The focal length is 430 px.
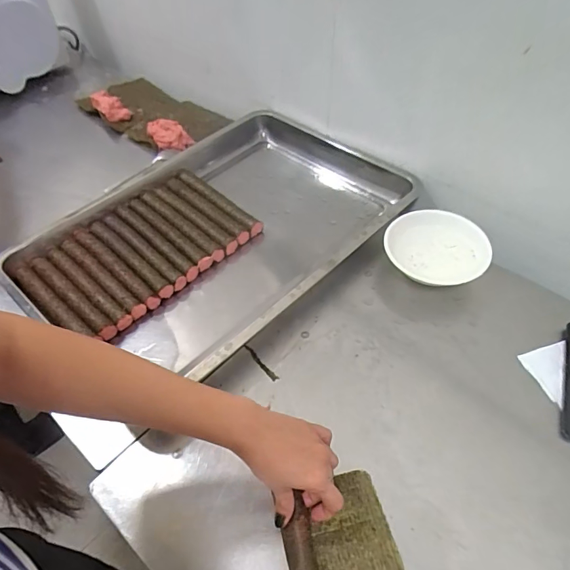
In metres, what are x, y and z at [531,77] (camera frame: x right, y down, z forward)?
(0.299, -0.252, 0.550)

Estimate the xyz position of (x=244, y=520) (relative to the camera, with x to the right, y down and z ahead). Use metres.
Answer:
(-0.043, 0.246, 0.432)

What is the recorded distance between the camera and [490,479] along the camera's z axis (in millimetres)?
454

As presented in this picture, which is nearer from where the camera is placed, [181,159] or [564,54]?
[564,54]

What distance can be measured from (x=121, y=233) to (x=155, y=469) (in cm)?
37.9

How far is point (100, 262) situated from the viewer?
640mm

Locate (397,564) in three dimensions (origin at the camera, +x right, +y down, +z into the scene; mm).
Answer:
(109, 270, 402)

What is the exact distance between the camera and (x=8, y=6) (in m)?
0.955

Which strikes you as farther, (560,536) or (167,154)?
(167,154)

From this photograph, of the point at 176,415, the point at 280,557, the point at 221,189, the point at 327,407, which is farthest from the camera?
the point at 221,189

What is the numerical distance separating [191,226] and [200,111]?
0.373 metres

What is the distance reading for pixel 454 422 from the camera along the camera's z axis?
0.497 meters

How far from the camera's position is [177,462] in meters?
0.471

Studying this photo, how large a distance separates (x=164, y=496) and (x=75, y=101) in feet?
2.901

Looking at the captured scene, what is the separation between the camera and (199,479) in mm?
455

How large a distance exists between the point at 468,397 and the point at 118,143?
2.678 feet

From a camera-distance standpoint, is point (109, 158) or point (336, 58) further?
point (109, 158)

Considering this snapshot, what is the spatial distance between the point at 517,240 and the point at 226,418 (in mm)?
524

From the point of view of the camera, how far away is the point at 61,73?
105.0cm

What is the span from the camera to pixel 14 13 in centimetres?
96.6

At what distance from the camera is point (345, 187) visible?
30.77 inches

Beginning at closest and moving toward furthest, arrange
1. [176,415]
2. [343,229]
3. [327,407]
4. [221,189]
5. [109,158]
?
[176,415] → [327,407] → [343,229] → [221,189] → [109,158]

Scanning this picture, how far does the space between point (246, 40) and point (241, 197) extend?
32.9 centimetres
